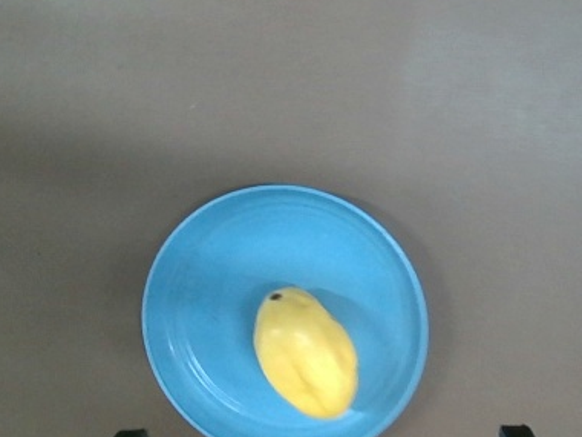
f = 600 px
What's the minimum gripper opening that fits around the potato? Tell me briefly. Something like 0.057 m.
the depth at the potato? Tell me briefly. Estimated at 0.372 m.
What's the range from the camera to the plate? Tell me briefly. Roughly 0.427 m.
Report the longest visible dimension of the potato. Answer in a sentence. I'd say 0.084 m.
